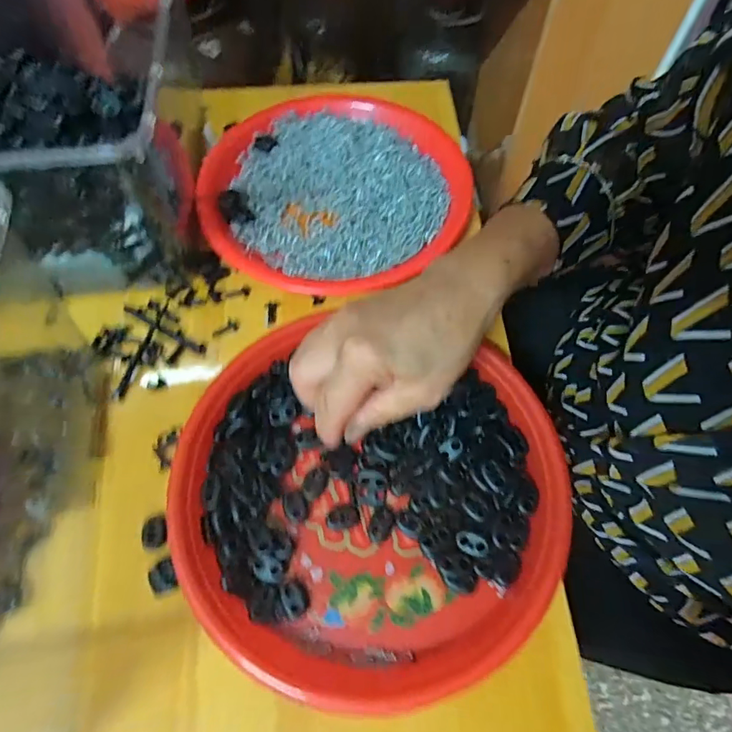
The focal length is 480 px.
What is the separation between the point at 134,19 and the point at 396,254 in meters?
0.907

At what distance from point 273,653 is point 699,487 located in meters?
0.228

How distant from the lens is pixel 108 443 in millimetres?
329

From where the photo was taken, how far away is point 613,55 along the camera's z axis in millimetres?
660

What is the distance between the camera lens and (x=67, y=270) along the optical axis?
371 millimetres

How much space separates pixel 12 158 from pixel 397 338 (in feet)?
0.719

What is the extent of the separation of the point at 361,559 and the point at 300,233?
0.261 meters

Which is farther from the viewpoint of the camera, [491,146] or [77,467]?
[491,146]

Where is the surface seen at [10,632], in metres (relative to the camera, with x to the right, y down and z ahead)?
(-0.204, 0.153, 0.273)

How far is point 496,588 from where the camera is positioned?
0.924 ft

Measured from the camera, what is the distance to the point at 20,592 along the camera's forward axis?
284 mm

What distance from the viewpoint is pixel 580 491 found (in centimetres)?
34.1

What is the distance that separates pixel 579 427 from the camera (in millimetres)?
341

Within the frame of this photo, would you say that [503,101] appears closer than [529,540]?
No

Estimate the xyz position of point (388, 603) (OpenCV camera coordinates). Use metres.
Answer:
(0.013, 0.140, 0.281)

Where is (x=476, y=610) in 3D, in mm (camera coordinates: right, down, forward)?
(64, 142, 277)

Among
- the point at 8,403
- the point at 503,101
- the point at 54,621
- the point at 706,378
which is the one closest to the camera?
the point at 706,378

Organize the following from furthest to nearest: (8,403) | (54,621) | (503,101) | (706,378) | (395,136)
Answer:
1. (503,101)
2. (395,136)
3. (8,403)
4. (54,621)
5. (706,378)

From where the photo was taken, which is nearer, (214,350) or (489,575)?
(489,575)

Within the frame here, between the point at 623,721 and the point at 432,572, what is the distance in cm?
63.2

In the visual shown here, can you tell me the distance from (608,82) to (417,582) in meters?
0.754

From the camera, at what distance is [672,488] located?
23.2 centimetres

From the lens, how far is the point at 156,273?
0.384 meters
